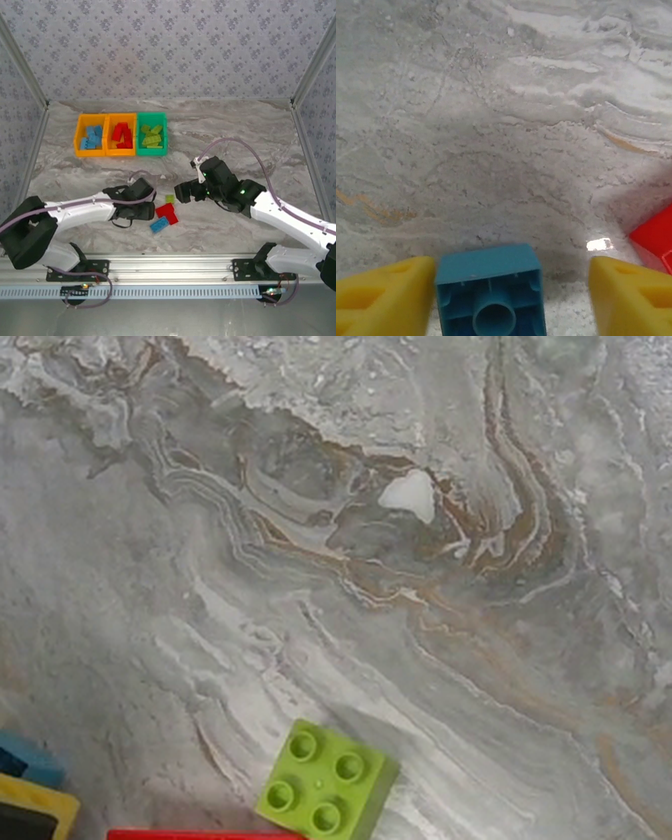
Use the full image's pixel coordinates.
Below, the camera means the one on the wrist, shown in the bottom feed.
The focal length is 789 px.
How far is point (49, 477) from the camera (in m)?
0.322
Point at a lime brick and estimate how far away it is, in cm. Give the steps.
Location: (327, 786)
Edge pixels: (275, 765), (382, 813)
Size in the image = √((382 − 275)² + (813 − 765)²) = 117 px
Physical size ≈ 3.6 cm
Distance from the camera = focal length × physical size / size in the image = 789 × 3.6 / 117 = 24.3 cm
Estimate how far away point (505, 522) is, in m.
0.264
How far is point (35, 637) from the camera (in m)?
0.301
